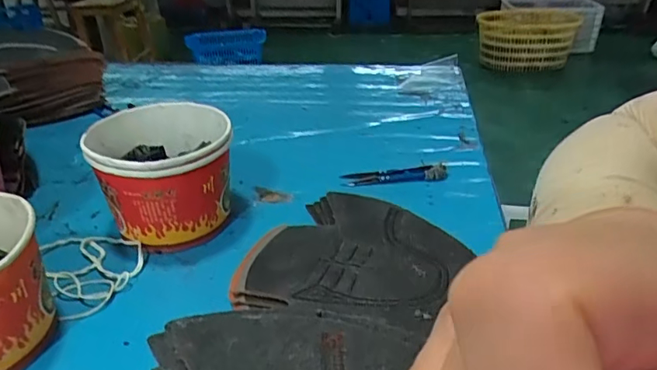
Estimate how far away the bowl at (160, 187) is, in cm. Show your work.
Edge pixels: (79, 144), (230, 144)
Actual span ~ 12.9 cm
Span in the image = 230 - 79 = 151 px
Focal length ~ 510 px
Distance from the camera = focal length * actual span / span in the image = 510 * 12.9 / 151 = 43.6 cm
